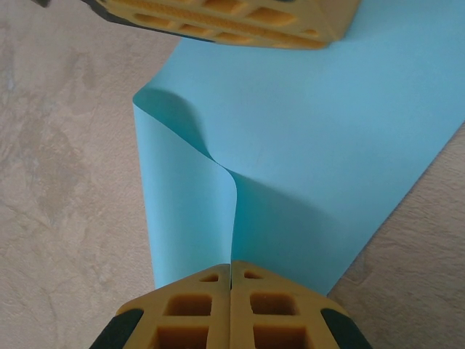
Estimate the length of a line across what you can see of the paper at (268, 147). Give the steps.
Real size ≈ 10.4 cm
Endpoints: (138, 147), (443, 147)
Size in pixels = 443 - 138 = 305 px
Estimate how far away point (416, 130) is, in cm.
7.4
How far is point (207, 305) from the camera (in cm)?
7.2
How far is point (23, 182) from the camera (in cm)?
16.7
